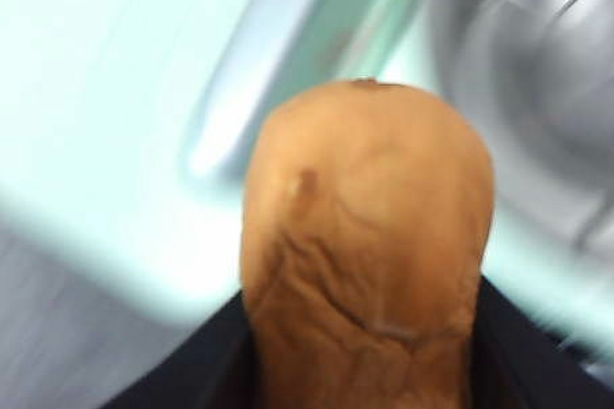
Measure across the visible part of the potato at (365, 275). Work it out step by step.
Actual span: about 3.4 cm
Edge pixels: (241, 275), (478, 275)
Apparent span = 478 - 241 = 237 px
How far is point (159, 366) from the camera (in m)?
0.085
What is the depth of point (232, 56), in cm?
20.1
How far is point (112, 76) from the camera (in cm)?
25.2
